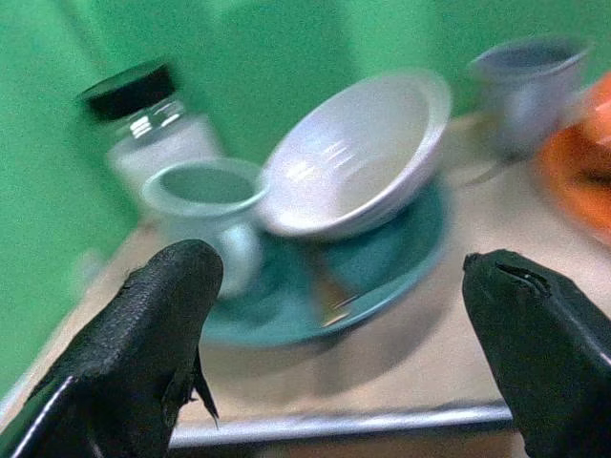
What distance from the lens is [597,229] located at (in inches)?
9.24

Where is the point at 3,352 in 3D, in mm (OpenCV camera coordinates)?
(-230, 93, 291)

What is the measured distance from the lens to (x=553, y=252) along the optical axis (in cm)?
24.1

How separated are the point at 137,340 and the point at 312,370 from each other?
181 millimetres

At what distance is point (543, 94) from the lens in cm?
28.7

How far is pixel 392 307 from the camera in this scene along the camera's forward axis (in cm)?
24.6

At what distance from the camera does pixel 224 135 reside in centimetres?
44.6

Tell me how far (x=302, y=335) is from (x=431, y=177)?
0.15 m

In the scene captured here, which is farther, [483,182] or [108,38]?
[108,38]

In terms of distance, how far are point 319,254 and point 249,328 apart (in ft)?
0.26

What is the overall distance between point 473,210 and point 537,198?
0.04 metres

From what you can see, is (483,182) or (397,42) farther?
(397,42)

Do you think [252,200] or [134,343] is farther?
[252,200]

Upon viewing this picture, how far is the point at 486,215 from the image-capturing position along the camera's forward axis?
28.6 cm

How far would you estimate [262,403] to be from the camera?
22.2cm

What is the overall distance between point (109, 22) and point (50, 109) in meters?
0.11

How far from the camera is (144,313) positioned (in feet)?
0.21

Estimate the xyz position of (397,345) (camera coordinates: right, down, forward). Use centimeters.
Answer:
(5.1, 6.8, 22.4)

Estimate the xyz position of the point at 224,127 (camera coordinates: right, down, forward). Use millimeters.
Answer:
(-95, -115, 440)

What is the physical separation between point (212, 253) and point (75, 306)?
12.63 inches

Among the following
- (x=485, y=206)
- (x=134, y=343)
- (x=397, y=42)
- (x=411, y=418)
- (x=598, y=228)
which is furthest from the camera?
(x=397, y=42)

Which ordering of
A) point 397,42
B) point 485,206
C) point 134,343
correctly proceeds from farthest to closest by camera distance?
1. point 397,42
2. point 485,206
3. point 134,343

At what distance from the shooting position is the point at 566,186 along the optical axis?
0.27 meters
